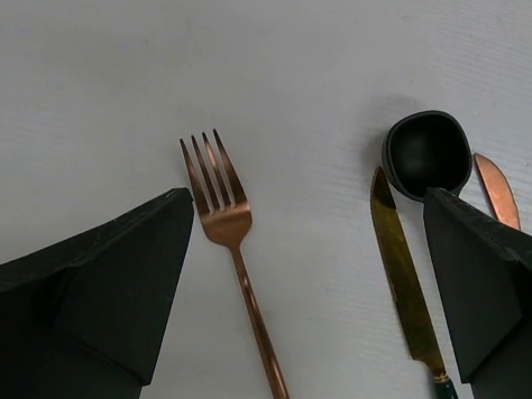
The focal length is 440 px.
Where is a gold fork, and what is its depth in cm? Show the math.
Location: (225, 219)
Edge pixels: (204, 134), (269, 384)
Size in pixels = sqrt((269 - 204)^2 + (384 - 134)^2) = 258 px
True size: about 13.7 cm
Depth = focal length * true size / size in pixels = 440 * 13.7 / 258 = 23.4 cm
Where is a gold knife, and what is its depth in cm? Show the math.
Location: (406, 294)
Edge pixels: (393, 298), (420, 289)
Size in pixels = sqrt((420 - 393)^2 + (298 - 289)^2) = 28 px
True size: about 1.6 cm
Depth = focal length * true size / size in pixels = 440 * 1.6 / 28 = 25.1 cm
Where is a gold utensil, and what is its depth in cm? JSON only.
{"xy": [496, 187], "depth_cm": 25.5}
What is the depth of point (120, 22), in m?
0.255
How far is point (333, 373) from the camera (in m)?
0.228
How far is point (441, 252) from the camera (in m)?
0.126
